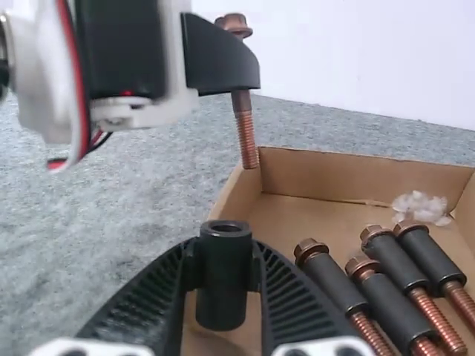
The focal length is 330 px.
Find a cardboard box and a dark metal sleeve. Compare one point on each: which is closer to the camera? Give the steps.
Cardboard box: at (320, 196), depth ≈ 24.1 cm
Dark metal sleeve: at (396, 315), depth ≈ 14.9 cm
Comparison: 14.9 < 24.1
Closer: dark metal sleeve
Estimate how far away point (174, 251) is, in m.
0.114
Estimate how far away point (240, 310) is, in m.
0.122
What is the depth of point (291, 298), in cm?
9.3
